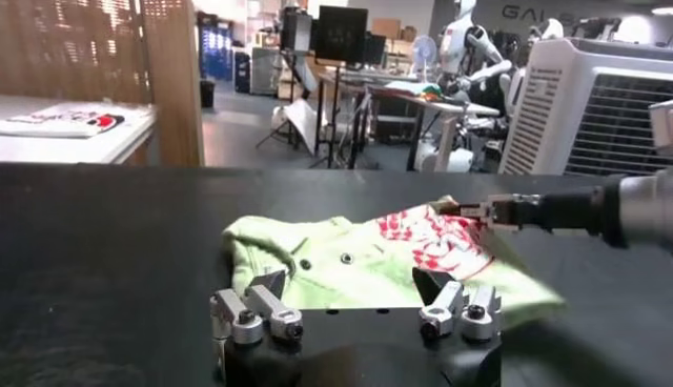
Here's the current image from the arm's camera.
- From this vantage point, how far off is the surface at (x=624, y=128)?
- 126.7 cm.
- Depth of the surface at (x=300, y=283) from the viewer?
- 33.5 cm.
- Which sits further from the lens, the surface at (x=199, y=223) or the shirt @ (x=337, y=263)?
- The surface at (x=199, y=223).
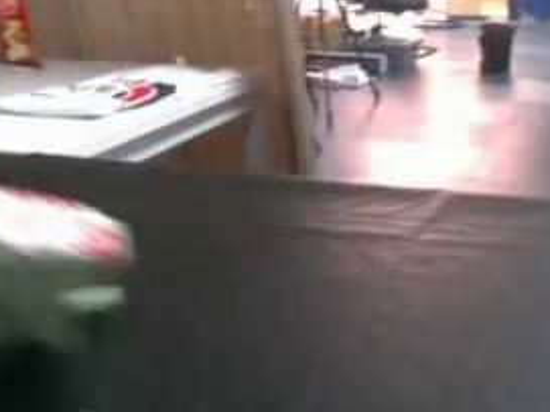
- From this vantage point, how far off is the surface at (x=410, y=167)?
- 325.5 cm.
- Depth of the surface at (x=124, y=82) from the viewer?
- 117.7 cm.
- Which sits further from the lens, the surface at (x=175, y=268) or the surface at (x=214, y=341)?
- The surface at (x=175, y=268).
